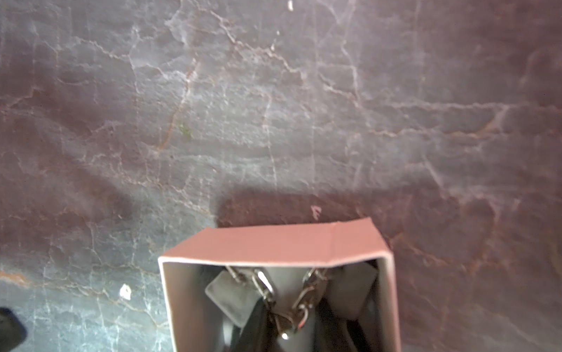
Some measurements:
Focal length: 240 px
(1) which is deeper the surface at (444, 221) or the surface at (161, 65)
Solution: The surface at (161, 65) is further away.
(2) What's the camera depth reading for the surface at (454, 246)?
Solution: 0.090 m, roughly.
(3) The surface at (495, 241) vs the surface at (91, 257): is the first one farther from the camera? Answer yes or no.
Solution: No
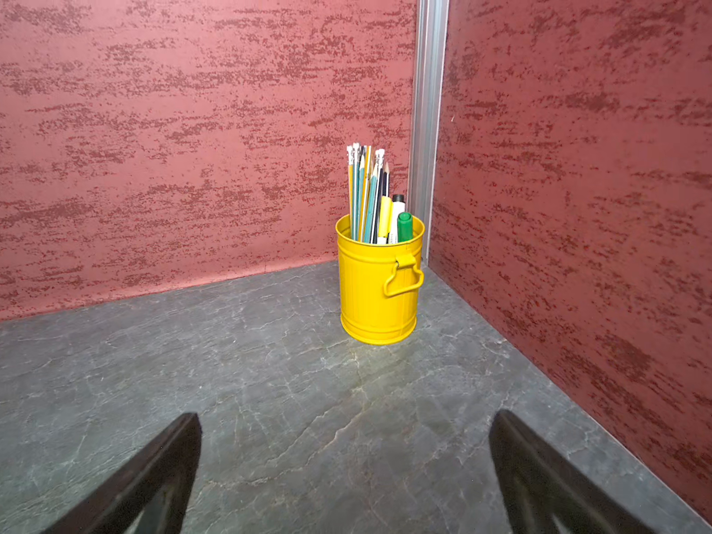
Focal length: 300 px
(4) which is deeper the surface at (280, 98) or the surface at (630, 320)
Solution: The surface at (280, 98) is further away.
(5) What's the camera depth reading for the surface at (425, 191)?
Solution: 0.516 m, roughly.
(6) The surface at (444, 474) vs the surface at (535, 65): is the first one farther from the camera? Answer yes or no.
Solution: No
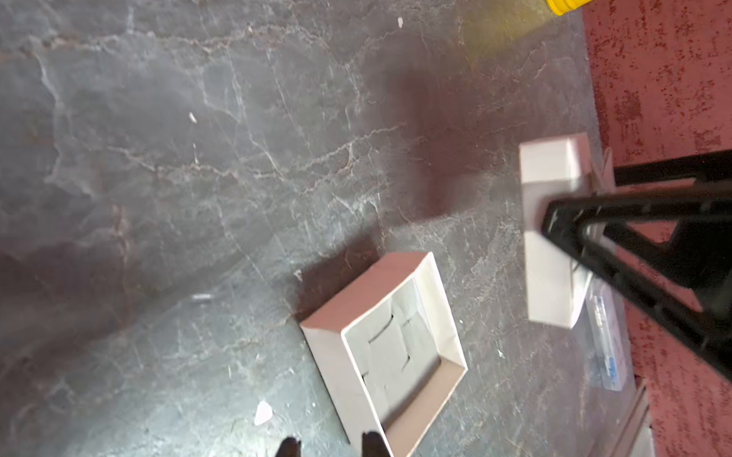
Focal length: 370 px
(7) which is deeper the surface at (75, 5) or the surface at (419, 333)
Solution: The surface at (419, 333) is further away.
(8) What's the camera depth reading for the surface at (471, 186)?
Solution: 0.305 m, roughly.
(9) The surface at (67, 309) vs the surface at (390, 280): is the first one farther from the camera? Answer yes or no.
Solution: No
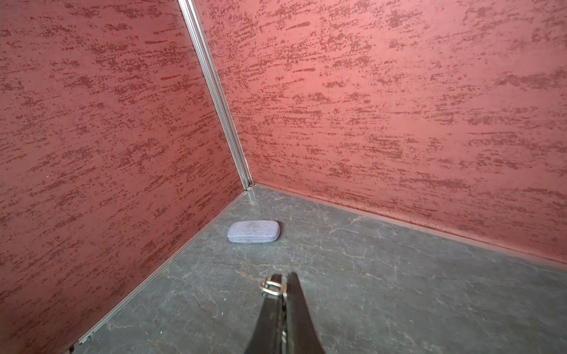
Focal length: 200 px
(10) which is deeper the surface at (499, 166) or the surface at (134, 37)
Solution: The surface at (134, 37) is further away.
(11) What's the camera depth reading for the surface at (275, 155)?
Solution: 0.715 m, roughly.
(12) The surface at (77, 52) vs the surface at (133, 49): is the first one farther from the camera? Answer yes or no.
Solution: No
